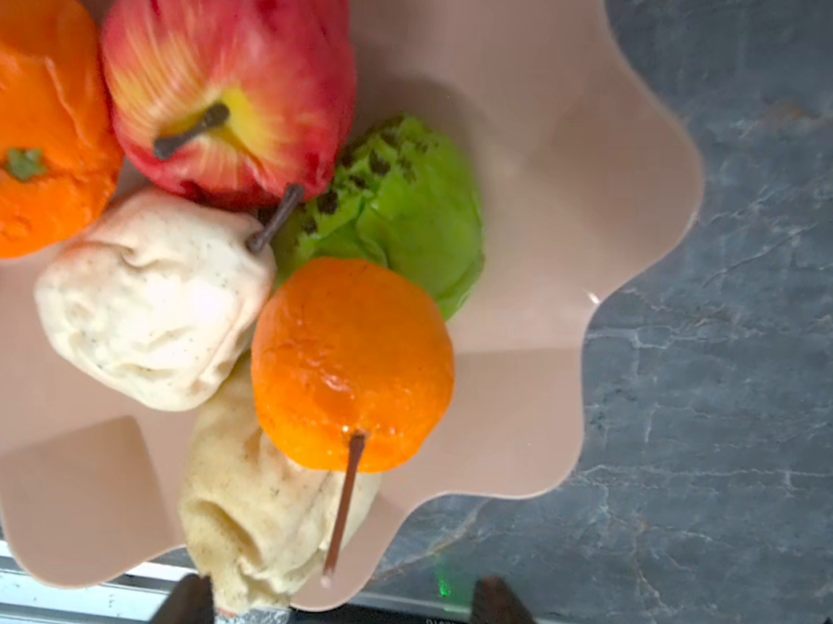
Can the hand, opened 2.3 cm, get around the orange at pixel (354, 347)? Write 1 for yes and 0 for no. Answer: 0
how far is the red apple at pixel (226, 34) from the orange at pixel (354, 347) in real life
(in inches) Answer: 2.7 in or so.
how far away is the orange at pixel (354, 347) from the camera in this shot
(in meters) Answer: Roughly 0.122 m.
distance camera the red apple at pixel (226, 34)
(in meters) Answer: I'd say 0.116 m.
